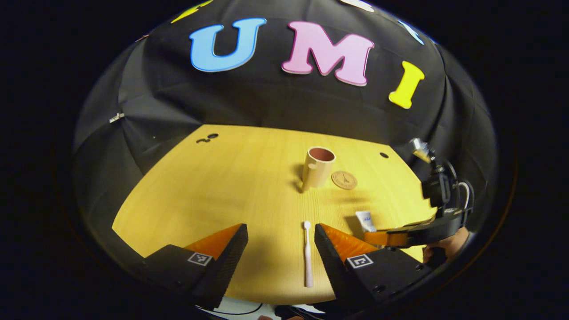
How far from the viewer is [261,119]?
0.605 m

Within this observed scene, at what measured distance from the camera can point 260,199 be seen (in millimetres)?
329

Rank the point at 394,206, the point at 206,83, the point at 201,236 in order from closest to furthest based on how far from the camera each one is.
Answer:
the point at 201,236 < the point at 394,206 < the point at 206,83

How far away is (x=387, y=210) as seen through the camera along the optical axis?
31.5 cm

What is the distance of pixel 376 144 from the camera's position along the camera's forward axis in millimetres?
679

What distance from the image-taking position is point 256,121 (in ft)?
2.004

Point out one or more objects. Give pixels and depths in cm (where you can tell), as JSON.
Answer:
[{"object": "tube", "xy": [365, 220]}, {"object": "coaster", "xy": [344, 180], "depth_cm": 41.2}, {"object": "toothbrush", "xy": [306, 253], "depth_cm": 22.0}, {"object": "cup", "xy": [318, 166], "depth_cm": 33.7}]

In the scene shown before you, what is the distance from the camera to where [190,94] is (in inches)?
17.87

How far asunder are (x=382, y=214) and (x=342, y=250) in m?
0.326

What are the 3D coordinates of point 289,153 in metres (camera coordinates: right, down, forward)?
(0.017, -0.041, 0.505)

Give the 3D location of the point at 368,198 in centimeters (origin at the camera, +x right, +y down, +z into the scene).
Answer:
(24.8, 11.4, 35.6)

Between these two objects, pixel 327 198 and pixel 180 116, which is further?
pixel 180 116

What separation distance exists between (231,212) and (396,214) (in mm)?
457

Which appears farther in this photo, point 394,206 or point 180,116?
point 180,116

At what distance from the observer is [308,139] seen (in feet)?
2.007

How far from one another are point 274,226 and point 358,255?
0.746ft

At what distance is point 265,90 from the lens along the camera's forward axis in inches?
19.56

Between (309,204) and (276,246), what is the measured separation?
140mm
